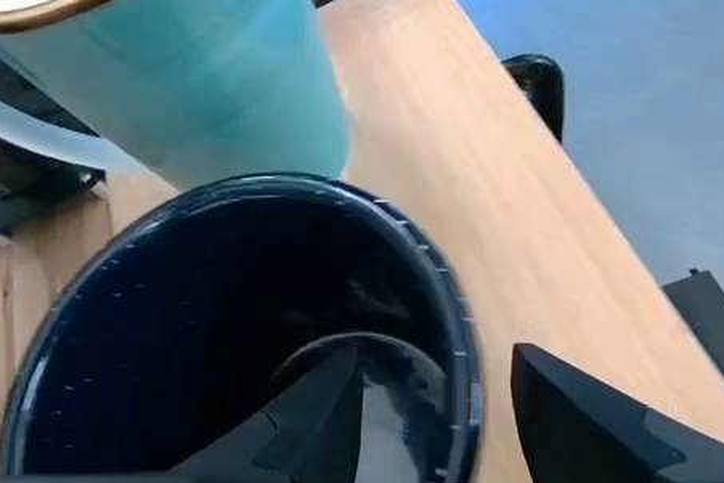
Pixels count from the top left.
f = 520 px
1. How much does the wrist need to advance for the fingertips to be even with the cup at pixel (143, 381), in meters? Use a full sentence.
The cup at pixel (143, 381) lies ahead of the gripper tips, along the gripper axis, by 0.017 meters.
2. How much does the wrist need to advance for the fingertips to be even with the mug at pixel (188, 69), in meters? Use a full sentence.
The mug at pixel (188, 69) lies ahead of the gripper tips, along the gripper axis, by 0.065 meters.
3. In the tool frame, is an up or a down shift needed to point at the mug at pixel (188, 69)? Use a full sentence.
In the tool frame, the vertical direction toward the mug at pixel (188, 69) is up.
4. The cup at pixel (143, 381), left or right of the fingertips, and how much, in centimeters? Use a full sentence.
I need to move sideways to line up with the cup at pixel (143, 381), and the move is 7.4 centimeters left.
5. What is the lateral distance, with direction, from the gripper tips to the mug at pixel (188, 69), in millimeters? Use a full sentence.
Laterally, the mug at pixel (188, 69) lies away from the gripper tips by 70 millimeters left.
